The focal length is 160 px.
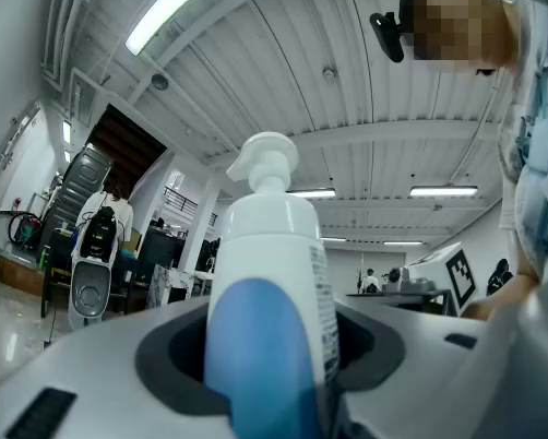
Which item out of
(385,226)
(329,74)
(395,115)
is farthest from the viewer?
(385,226)

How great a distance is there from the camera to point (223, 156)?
2.731 meters

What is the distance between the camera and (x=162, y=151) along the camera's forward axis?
8.453 feet

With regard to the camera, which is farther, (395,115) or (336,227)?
(336,227)

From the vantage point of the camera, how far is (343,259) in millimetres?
5110

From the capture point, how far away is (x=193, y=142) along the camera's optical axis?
2.571m

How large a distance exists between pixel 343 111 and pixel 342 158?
83.1cm

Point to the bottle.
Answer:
(269, 295)

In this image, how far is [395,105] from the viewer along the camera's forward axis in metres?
1.349

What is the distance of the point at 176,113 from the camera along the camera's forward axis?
1.958m

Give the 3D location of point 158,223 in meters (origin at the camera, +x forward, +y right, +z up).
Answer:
(3.395, -2.707, -0.106)

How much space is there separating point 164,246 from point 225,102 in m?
2.475

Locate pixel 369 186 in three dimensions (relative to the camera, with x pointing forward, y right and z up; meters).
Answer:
(2.833, 1.800, 0.616)

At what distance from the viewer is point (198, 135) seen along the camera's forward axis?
94.69 inches

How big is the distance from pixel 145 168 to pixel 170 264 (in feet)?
6.615

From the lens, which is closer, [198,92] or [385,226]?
[198,92]

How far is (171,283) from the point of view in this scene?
193.9 centimetres

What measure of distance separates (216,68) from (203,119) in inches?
34.34
